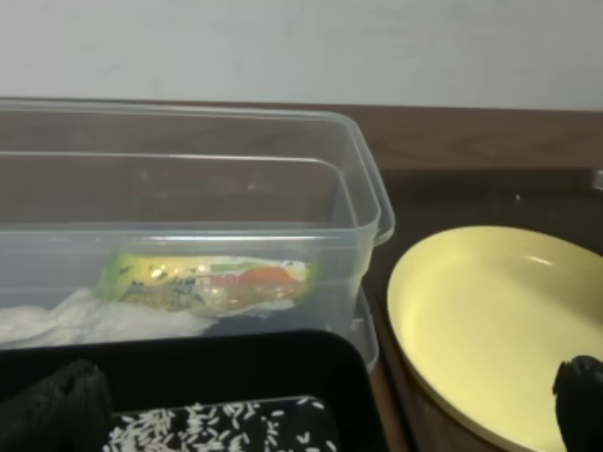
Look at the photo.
distance from camera to the yellow plate at (509, 302):
35.0 centimetres.
the yellow plate at (509, 302) left-right offset:
11.9 centimetres to the right.
